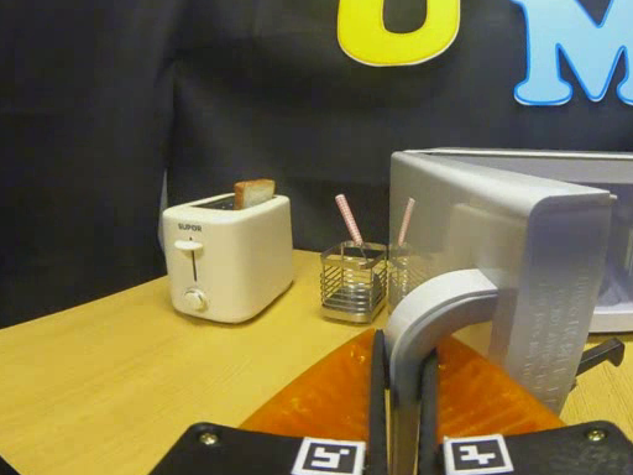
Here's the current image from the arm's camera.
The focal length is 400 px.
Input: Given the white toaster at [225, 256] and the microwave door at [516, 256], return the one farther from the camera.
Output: The white toaster
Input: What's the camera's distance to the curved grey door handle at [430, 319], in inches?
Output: 4.9 inches
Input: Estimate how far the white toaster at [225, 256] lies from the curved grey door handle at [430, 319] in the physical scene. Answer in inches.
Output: 15.8 inches
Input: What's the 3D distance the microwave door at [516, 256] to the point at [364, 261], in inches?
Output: 16.9 inches
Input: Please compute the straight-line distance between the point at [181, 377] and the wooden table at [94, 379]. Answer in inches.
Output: 4.2 inches
